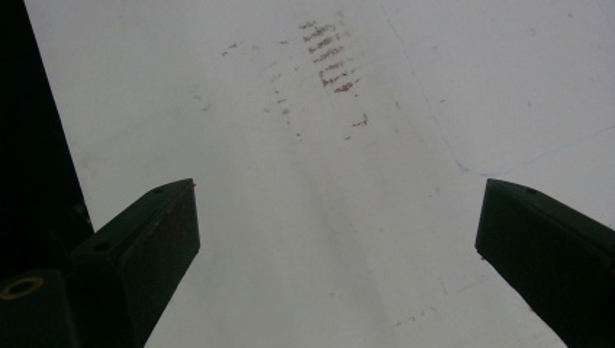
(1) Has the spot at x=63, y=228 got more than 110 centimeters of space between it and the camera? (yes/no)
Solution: no
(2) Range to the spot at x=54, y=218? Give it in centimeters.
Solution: about 46.7 centimeters
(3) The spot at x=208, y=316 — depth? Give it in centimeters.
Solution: about 25.0 centimeters
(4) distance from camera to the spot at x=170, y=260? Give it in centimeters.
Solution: about 7.9 centimeters
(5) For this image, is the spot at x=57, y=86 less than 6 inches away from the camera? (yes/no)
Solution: no
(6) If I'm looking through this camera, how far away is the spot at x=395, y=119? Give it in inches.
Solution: about 10.6 inches
